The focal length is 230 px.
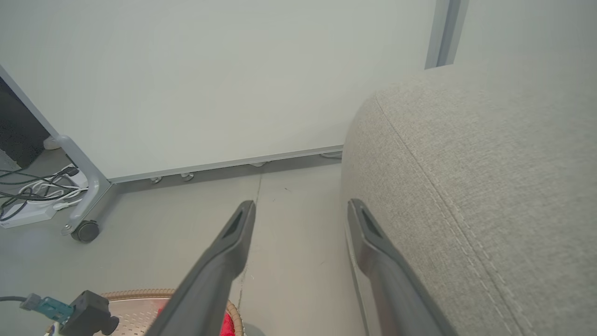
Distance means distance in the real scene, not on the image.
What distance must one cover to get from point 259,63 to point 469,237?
20.74 inches

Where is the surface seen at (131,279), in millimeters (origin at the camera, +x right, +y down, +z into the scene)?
(-392, 216, 523)

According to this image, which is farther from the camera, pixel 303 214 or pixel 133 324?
pixel 303 214

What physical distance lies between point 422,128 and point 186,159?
650 millimetres

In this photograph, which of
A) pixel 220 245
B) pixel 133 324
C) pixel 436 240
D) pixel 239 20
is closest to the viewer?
pixel 220 245

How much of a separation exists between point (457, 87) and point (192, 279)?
0.911 feet

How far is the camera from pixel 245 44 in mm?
484

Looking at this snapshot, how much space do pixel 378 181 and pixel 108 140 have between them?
2.398 feet

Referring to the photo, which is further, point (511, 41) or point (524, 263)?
point (511, 41)

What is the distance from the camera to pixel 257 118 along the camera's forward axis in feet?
1.97

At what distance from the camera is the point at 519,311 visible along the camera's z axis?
3.86 inches

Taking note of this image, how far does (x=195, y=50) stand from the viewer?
48.6 centimetres

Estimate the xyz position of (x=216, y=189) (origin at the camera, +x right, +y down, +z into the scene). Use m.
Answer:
(-0.263, 0.006, 0.724)

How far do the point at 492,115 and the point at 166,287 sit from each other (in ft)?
2.03

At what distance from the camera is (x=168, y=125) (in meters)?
0.60

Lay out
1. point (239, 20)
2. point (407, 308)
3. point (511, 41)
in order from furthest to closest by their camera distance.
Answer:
point (511, 41) → point (239, 20) → point (407, 308)

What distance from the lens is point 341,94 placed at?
573mm

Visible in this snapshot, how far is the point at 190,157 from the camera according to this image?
67.1 cm

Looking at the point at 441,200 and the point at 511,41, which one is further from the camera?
the point at 511,41

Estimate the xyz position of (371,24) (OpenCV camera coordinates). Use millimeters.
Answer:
(153, -344, 475)

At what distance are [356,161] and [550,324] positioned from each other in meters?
0.22

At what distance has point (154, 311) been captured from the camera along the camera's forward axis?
0.35m

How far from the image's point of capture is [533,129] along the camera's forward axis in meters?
0.15
